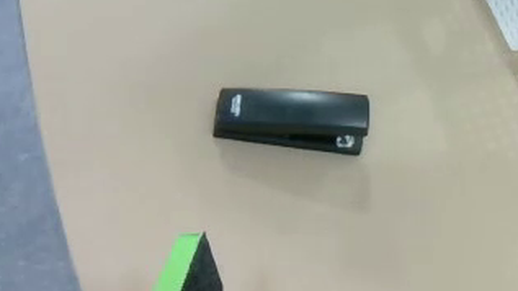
I'm curious how long the black stapler at <298, 120> is. Round it. Answer: Around 0.11 m, longest side.
How far does the camera sit from the black stapler at <298, 120>? Round it. Answer: Roughly 0.43 m from the viewpoint.
